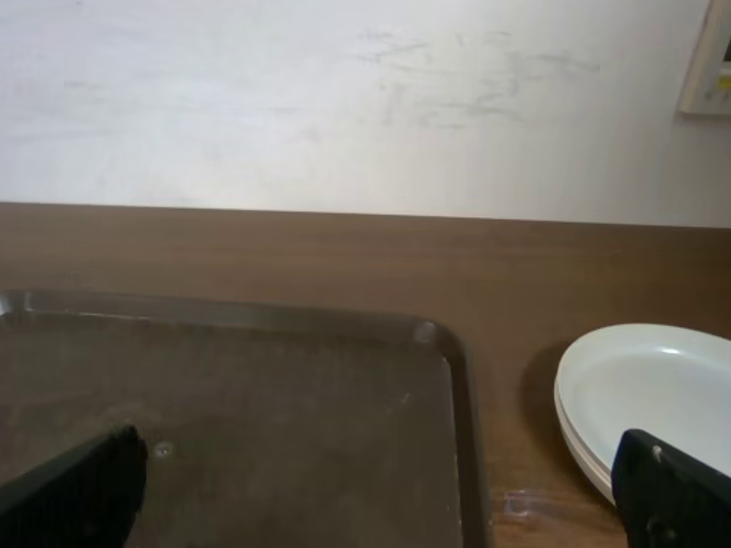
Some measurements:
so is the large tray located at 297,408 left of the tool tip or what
yes
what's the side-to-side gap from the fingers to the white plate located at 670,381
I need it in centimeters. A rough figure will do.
right: 21
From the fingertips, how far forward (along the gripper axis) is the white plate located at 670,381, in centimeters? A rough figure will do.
22
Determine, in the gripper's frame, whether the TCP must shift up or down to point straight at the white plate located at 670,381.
down
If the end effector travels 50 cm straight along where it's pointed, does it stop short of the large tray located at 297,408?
no
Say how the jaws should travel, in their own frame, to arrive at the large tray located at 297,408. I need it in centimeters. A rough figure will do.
left: 5; down: 15; forward: 19
